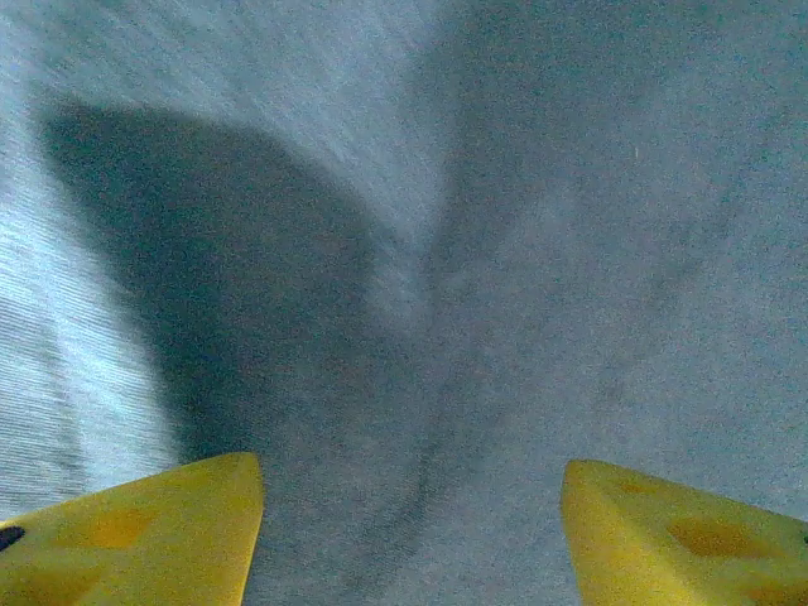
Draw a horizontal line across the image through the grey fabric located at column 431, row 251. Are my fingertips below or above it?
below
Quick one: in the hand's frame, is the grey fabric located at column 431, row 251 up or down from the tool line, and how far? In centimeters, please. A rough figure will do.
3 centimetres up
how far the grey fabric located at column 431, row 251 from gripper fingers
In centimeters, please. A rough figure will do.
5 centimetres
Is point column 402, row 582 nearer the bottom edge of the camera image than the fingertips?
yes
